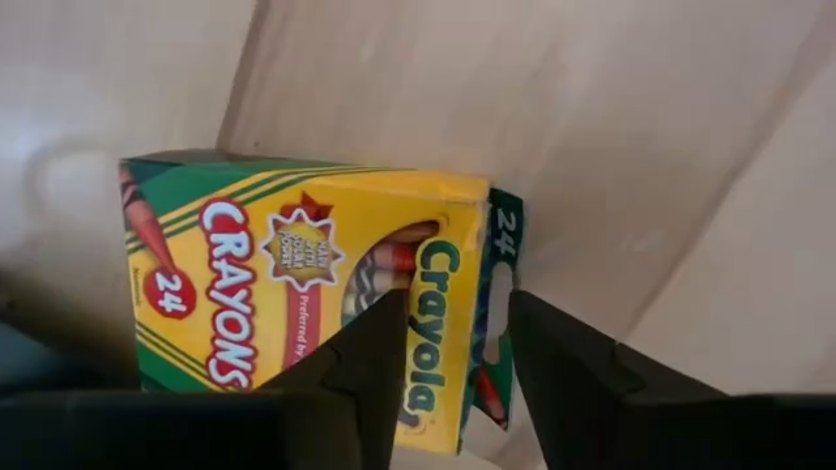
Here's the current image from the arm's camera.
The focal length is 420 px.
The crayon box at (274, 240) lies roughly 5.0 cm from the fingertips.
